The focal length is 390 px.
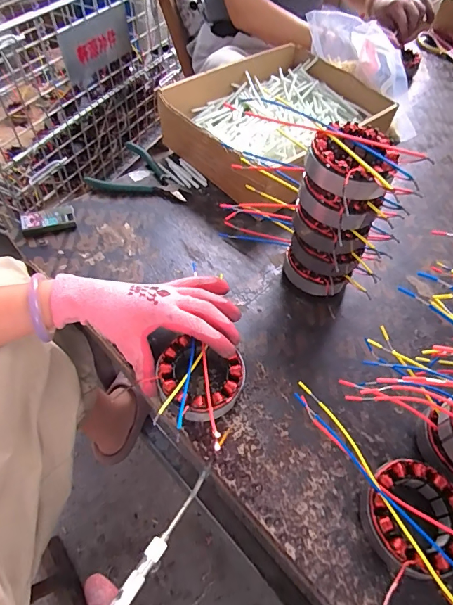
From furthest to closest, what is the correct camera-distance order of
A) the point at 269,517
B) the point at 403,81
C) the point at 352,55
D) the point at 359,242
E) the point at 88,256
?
the point at 352,55, the point at 403,81, the point at 88,256, the point at 359,242, the point at 269,517

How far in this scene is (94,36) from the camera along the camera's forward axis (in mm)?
963

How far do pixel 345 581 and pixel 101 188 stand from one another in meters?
0.554

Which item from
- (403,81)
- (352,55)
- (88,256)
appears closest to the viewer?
(88,256)

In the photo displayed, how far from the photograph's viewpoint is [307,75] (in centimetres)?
69.7

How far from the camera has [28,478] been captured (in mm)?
454

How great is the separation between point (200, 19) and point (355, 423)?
3.600ft

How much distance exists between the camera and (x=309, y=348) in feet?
1.505

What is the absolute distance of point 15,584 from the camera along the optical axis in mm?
427

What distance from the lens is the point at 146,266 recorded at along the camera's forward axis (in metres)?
0.509

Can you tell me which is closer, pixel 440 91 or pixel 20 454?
pixel 20 454

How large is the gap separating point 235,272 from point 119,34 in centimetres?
87.6

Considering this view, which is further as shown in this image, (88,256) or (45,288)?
(88,256)

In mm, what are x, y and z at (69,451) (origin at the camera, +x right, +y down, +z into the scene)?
(-192, 183, 495)

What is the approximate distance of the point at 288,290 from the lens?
50.7 centimetres

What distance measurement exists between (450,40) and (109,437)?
1.217m

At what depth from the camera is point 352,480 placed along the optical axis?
1.250 ft

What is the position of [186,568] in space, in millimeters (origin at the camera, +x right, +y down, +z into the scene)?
(-77, 514, 784)

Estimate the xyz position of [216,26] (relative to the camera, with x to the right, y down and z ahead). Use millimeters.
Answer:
(-24, -686, 958)

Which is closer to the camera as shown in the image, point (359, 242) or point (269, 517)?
point (269, 517)

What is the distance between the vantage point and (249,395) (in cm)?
42.1

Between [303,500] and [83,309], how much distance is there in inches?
10.78

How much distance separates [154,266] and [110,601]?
0.339 metres
